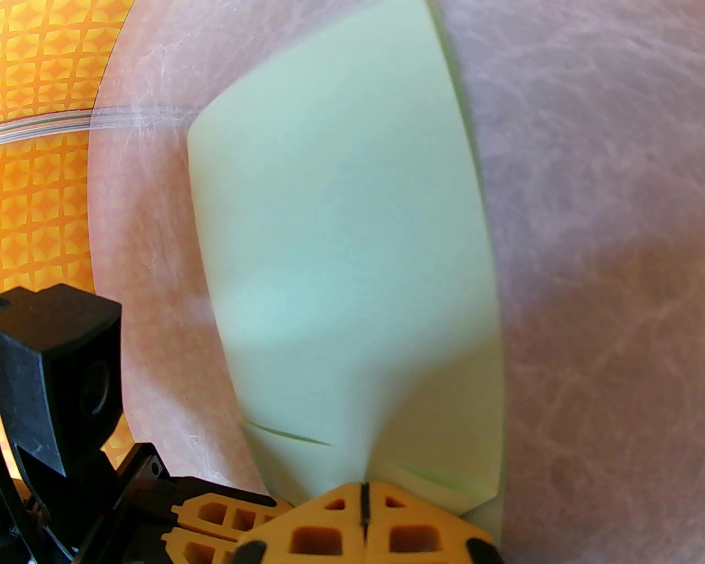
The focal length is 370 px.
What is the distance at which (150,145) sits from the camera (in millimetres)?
174

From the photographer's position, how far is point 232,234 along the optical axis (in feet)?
0.369

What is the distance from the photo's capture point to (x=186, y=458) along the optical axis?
0.773 ft

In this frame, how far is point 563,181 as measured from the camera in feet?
0.154

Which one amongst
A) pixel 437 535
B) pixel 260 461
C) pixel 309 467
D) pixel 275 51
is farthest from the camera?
pixel 260 461

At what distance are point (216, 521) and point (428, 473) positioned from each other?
0.085 metres

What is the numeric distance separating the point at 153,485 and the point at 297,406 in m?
0.072

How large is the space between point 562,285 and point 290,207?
0.067m

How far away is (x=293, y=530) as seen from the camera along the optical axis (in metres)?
0.065

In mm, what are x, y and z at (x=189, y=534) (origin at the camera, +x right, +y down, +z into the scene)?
(-55, 75, 91)

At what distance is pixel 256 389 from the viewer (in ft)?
0.400

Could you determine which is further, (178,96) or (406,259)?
(178,96)

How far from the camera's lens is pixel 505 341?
59 millimetres

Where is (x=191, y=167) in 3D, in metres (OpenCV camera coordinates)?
(-0.067, -0.055, 0.130)

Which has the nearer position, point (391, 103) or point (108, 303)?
point (391, 103)

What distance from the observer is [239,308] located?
0.388ft

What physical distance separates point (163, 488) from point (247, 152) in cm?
12.2

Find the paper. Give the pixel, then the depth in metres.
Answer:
(342, 248), 0.081 metres
